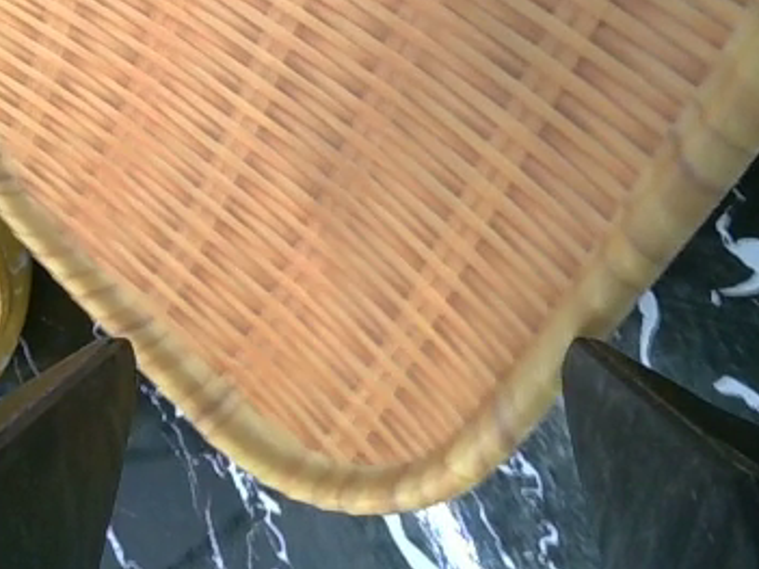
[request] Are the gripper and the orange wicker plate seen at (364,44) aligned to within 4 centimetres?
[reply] Yes.
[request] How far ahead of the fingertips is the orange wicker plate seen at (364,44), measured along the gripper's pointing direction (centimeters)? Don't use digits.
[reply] Seven centimetres.
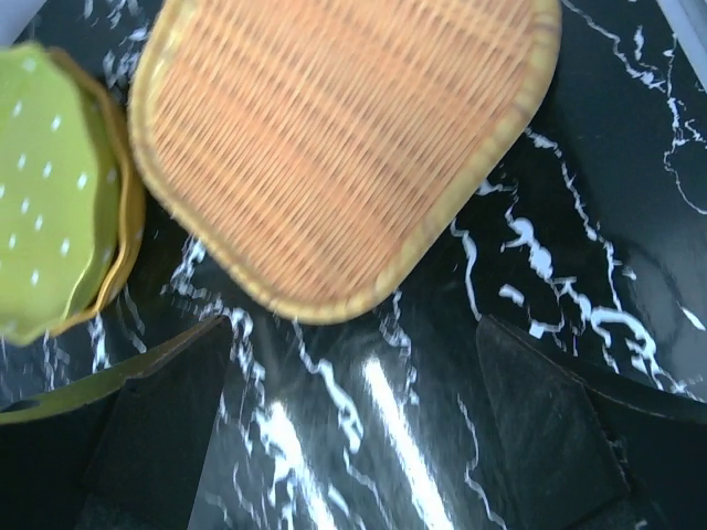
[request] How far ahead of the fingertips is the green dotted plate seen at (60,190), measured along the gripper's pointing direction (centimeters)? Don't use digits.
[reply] Fourteen centimetres.
